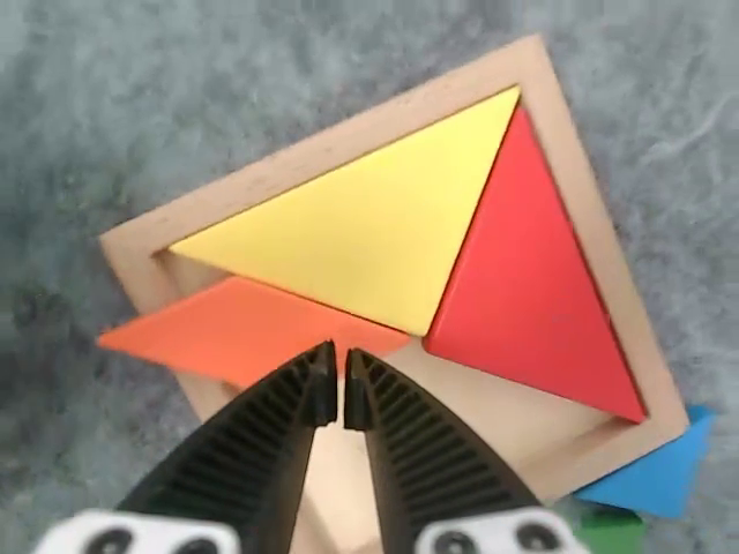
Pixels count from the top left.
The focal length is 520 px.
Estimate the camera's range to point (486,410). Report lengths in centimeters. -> 15.3 cm
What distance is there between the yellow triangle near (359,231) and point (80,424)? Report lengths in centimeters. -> 9.2 cm
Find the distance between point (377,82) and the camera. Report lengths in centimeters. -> 14.0 cm
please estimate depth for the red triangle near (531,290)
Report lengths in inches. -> 5.6 in
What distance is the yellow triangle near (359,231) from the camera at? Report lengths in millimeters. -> 135 mm
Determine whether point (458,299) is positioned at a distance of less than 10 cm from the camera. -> no
